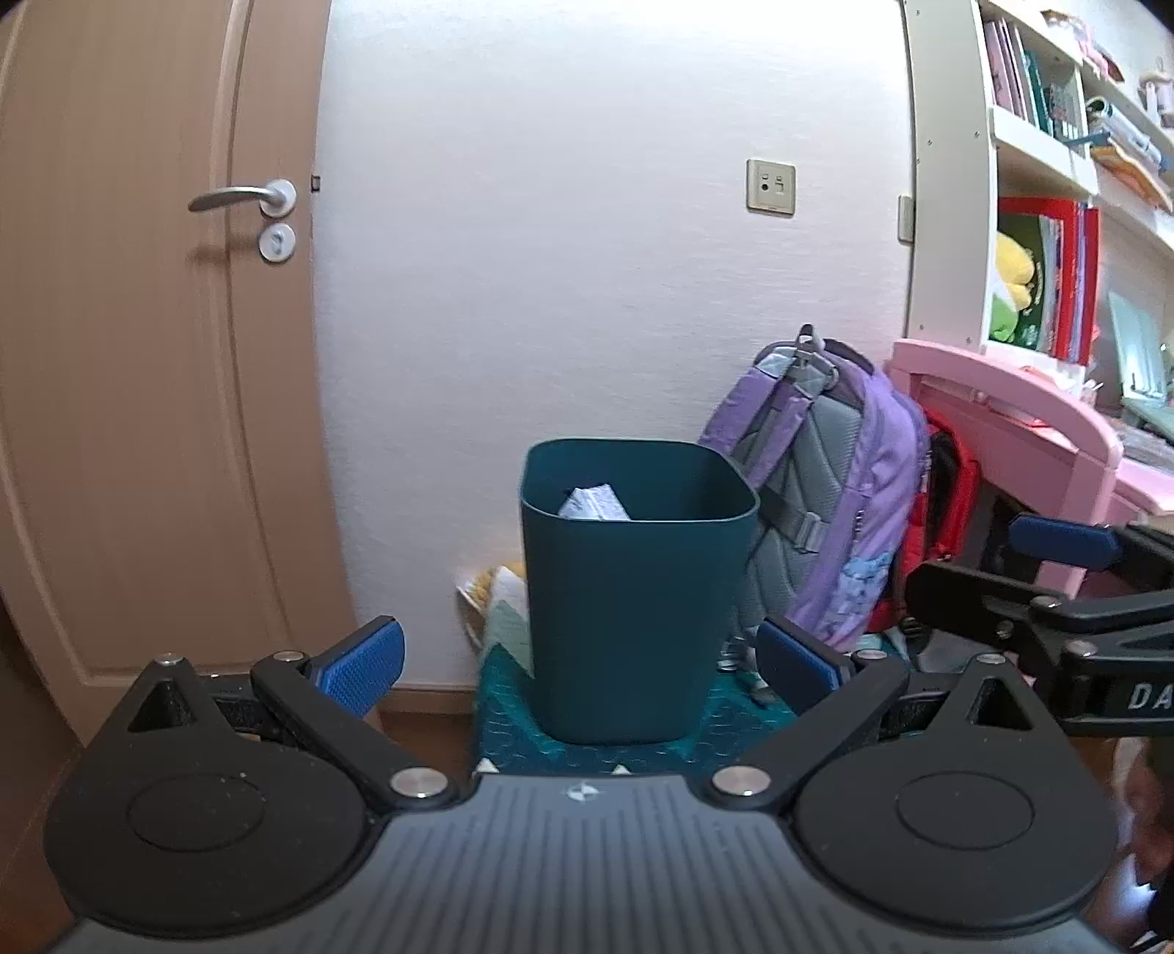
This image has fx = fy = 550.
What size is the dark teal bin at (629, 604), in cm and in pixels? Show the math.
Real size: about 35.0 cm
Edge pixels: (639, 440), (639, 742)
Size in pixels = 742 - 440 = 302 px
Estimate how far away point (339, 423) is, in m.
0.831
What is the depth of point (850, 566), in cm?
62.3
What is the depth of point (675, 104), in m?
0.677
